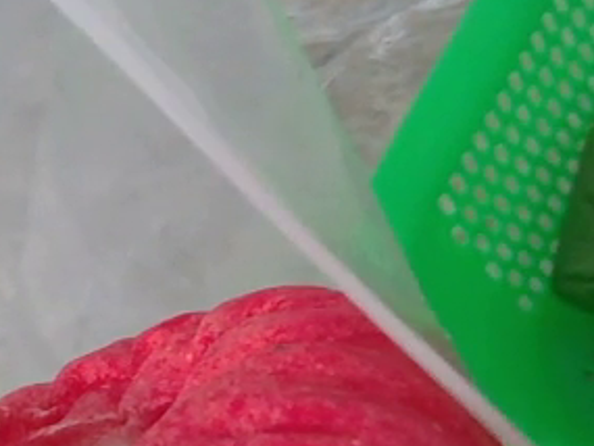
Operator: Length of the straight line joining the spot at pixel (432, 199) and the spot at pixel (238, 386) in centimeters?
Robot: approximately 17.4 centimetres
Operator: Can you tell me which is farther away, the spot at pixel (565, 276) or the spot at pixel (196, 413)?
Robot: the spot at pixel (565, 276)
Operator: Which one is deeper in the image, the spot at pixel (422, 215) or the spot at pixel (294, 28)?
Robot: the spot at pixel (294, 28)
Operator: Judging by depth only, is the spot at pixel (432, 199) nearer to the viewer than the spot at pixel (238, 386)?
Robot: no
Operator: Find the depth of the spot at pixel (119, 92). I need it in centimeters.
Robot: approximately 48.7 centimetres
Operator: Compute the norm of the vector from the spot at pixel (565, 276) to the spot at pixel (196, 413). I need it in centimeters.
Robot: approximately 20.1 centimetres
